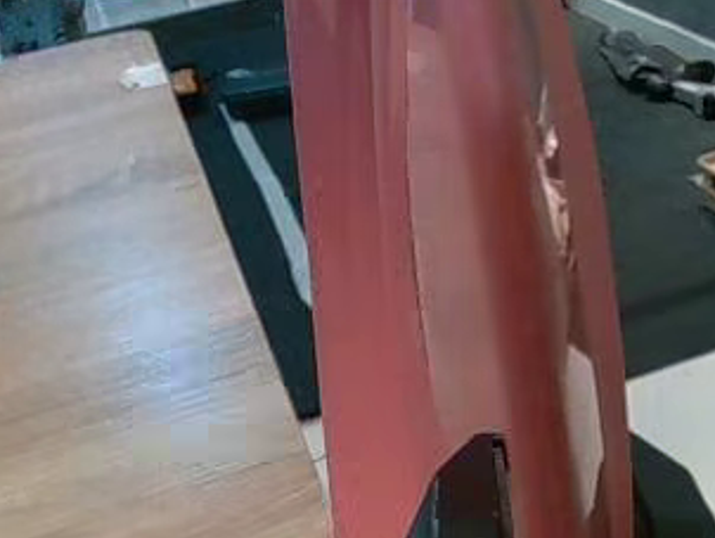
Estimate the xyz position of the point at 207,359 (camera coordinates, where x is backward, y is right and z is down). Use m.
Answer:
(-0.313, -0.048, 0.030)

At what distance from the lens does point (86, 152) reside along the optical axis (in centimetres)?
51.4

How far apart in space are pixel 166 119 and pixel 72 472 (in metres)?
0.298

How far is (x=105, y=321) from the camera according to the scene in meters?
0.349

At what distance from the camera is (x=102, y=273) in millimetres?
384

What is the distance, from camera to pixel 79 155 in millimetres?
512

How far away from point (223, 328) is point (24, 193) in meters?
0.196

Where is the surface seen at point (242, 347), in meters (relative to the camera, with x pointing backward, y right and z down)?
(-0.317, -0.037, 0.026)

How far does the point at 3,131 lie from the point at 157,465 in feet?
1.201

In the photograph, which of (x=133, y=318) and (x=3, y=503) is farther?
(x=133, y=318)

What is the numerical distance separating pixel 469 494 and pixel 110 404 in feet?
0.783

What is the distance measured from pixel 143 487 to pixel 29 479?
0.126 feet

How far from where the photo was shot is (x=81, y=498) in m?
0.264

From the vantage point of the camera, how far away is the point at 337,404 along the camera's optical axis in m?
0.188

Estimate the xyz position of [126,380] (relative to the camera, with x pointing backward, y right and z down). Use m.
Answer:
(-0.313, -0.074, 0.036)

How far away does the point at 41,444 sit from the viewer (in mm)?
292

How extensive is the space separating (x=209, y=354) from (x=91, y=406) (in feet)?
0.131

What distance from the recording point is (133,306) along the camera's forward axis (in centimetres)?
35.6

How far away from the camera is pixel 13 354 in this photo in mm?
342
